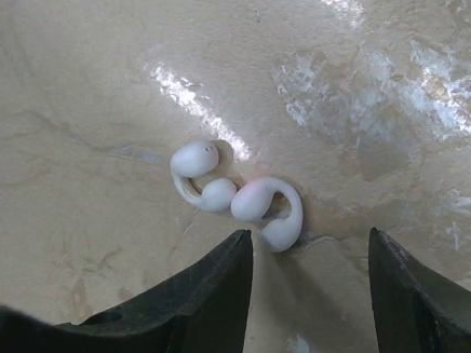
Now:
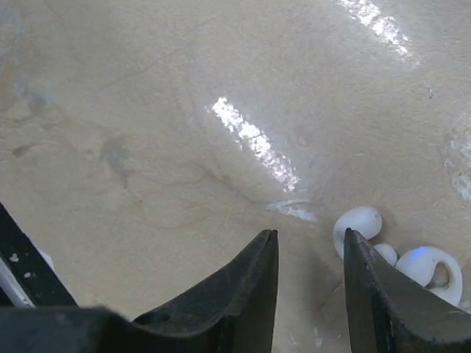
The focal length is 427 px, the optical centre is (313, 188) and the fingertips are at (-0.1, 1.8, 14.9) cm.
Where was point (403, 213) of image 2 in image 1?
[241, 145]
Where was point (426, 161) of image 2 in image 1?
[259, 89]
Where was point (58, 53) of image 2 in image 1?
out of view
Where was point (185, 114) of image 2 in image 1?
[14, 59]
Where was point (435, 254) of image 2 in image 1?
[274, 184]
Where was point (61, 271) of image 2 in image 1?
out of view
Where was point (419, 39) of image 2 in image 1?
out of view
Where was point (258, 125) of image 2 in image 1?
[91, 66]
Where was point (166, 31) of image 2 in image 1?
out of view
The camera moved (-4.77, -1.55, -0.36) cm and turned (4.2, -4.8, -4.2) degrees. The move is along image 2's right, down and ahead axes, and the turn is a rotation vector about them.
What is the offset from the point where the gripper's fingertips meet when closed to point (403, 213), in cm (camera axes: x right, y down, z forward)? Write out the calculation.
Same point in image 1: (241, 145)
Lens distortion: small
Without the rotation = (241, 145) rotated by (-4.2, 4.8, 4.2) degrees = (280, 173)
Shift in x = 280 − 403 = -123 px
Pixels from centre = 280 − 313 = -33 px
Depth = (focal length × move right − pixels from centre × move ahead) ÷ shift = (427 × (-4.77) − (-33) × (-0.36)) ÷ (-123) = (-2036.79 − 11.88) ÷ (-123) = -2048.67 ÷ (-123) = 16.7 cm
Right of the camera = (x − centre x) × depth ÷ focal length = (403 − 313) × 16.7 ÷ 427 = 3.5 cm
Down from the camera = (y − centre y) × depth ÷ focal length = (213 − 188) × 16.7 ÷ 427 = 1.0 cm
Offset = (right, down, depth) − fingertips = (3.5, 1.0, 16.7) − (-0.1, 1.8, 14.9) = (3.6, -0.8, 1.8) cm
Between the fingers? no
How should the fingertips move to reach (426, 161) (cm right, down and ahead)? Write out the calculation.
Same point in image 1: (259, 89)
Lens distortion: small
Without the rotation = (259, 89) rotated by (-4.2, 4.8, 4.2) degrees = (302, 120)
Shift in x = 302 − 426 = -124 px
Pixels from centre = 302 − 313 = -11 px
Depth = (focal length × move right − pixels from centre × move ahead) ÷ shift = (427 × (-4.77) − (-11) × (-0.36)) ÷ (-124) = (-2036.79 − 3.96) ÷ (-124) = -2040.75 ÷ (-124) = 16.5 cm
Right of the camera = (x − centre x) × depth ÷ focal length = (426 − 313) × 16.5 ÷ 427 = 4.4 cm
Down from the camera = (y − centre y) × depth ÷ focal length = (161 − 188) × 16.5 ÷ 427 = -1.0 cm
Offset = (right, down, depth) − fingertips = (4.4, -1.0, 16.5) − (-0.1, 1.8, 14.9) = (4.5, -2.8, 1.6) cm
Between the fingers? no
